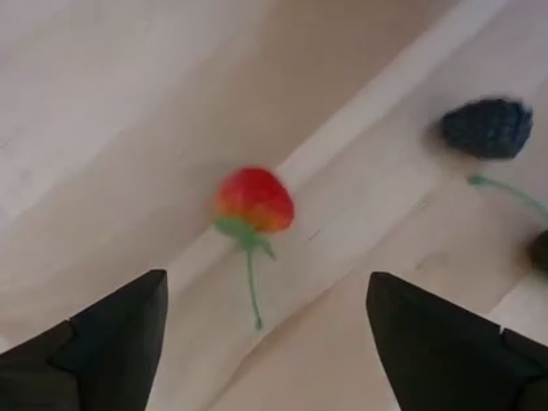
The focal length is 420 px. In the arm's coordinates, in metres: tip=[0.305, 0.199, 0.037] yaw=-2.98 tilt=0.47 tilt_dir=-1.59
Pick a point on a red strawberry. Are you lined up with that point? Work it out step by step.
Red strawberry: at (253, 202)
Where the gripper would land: (241, 285)
Gap right in the picture ≈ 0.002 m
Gap up in the picture ≈ 0.027 m
Picture right, in the arm's axes = (cos(yaw), sin(yaw)) = (cos(-2.98), sin(-2.98)) = (-0.987, -0.161)
Picture up, in the arm's axes = (-sin(yaw), cos(yaw)) = (0.161, -0.987)
Move = gap right × picture right + gap up × picture up = 0.002 × (-0.987, -0.161) + 0.027 × (0.161, -0.987) = (0.002, -0.027) m
Goal = tip + move = (0.305, 0.199) + (0.002, -0.027) = (0.307, 0.172) m
Distance to move = √(0.002² + (-0.027)²) = 0.027 m
Lined up (within 0.02 m)? 0.027 ≥ 0.02, so no
